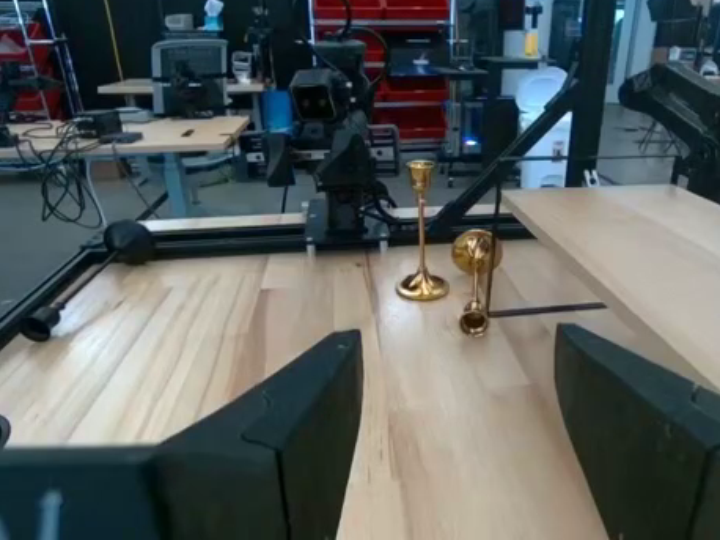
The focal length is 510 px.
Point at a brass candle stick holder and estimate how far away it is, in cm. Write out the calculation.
Position in the image: (477, 251)
Edge pixels: (477, 230), (477, 336)
Size in pixels = 336 - 230 = 106 px
Real size: about 12.6 cm
Distance = focal length * real size / size in pixels = 510 * 12.6 / 106 = 60.6 cm
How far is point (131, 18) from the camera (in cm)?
407.3
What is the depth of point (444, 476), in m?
0.373
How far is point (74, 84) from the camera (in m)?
4.205
